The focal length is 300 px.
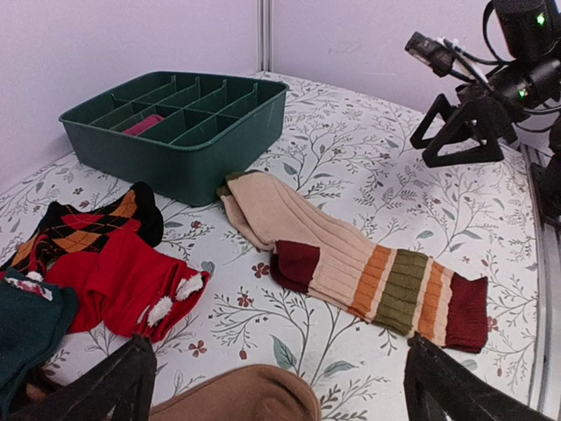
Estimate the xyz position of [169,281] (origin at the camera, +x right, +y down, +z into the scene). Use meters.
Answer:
(-0.087, 0.061, 0.224)

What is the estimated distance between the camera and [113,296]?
0.204 meters

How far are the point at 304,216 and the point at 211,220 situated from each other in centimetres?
10.1

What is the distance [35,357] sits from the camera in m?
0.153

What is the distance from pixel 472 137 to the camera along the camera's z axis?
0.997ft

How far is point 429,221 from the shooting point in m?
0.322

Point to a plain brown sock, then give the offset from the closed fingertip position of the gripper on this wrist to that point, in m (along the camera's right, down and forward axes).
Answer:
(245, 395), offset (-0.022, 0.076, 0.080)

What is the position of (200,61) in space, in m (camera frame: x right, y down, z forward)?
(-0.187, -0.348, 0.648)

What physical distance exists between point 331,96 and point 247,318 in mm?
540

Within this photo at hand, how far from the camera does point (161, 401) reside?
172 mm

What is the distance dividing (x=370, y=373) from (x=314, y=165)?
0.925 feet

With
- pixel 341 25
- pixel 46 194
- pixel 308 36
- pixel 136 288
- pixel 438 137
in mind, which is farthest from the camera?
pixel 308 36

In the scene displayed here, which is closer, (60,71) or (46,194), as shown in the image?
(46,194)

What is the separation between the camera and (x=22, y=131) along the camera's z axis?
0.368m

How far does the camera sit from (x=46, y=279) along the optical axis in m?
0.225

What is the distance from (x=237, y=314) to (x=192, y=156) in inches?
6.05

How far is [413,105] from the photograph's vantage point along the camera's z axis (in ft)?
2.150

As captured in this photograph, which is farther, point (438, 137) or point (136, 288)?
point (438, 137)
